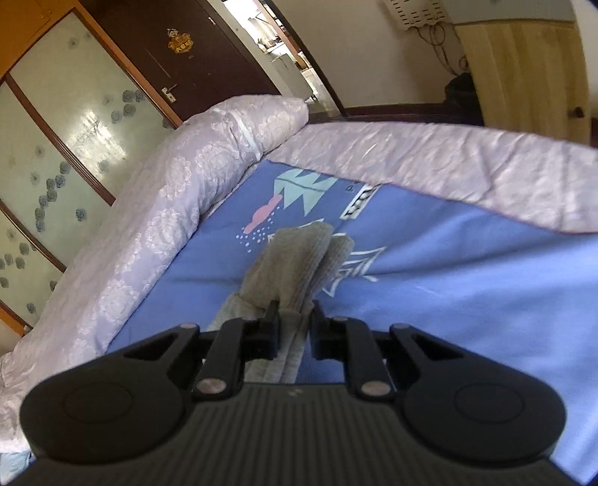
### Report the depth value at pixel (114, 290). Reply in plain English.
Roughly 0.50 m from the viewpoint.

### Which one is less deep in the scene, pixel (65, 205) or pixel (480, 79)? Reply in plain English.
That would be pixel (480, 79).

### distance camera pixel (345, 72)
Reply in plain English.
Roughly 1.45 m.

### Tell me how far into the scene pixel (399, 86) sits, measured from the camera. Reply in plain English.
1.22 m from the camera.

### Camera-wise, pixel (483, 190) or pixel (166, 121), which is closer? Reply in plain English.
Pixel (483, 190) is closer.

